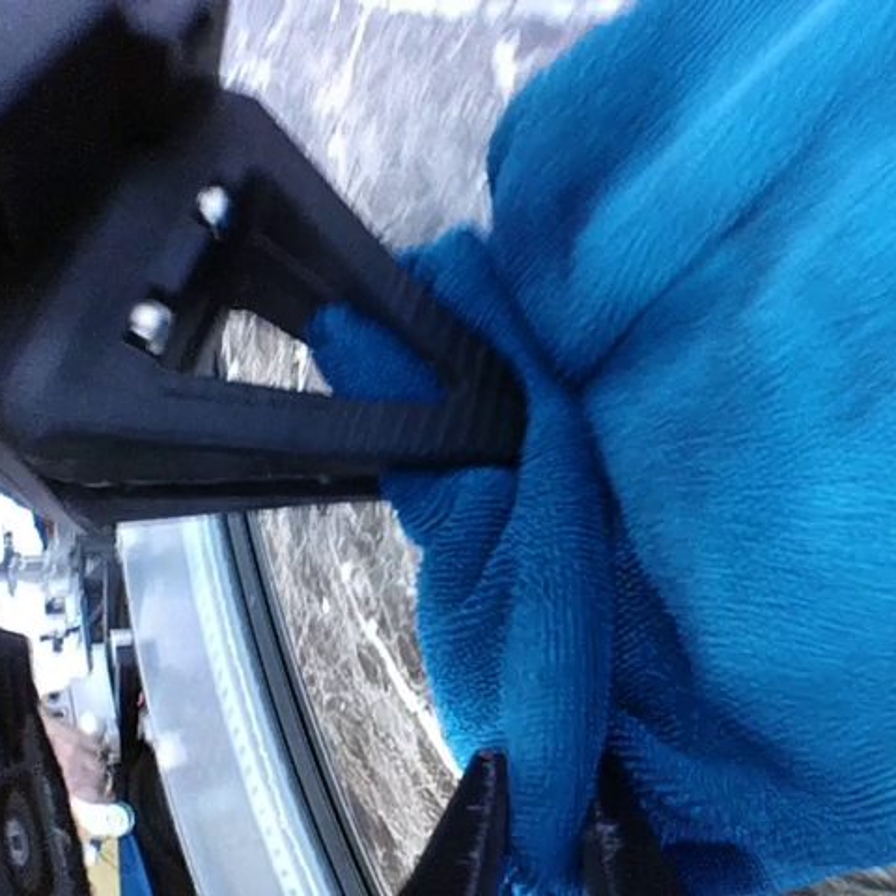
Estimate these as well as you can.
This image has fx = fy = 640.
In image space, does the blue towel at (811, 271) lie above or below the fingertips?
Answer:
Above.
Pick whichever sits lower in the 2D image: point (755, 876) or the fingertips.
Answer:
Point (755, 876).
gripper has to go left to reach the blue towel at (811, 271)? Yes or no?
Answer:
No.
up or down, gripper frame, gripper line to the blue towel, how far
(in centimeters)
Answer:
Up 7.6 cm.
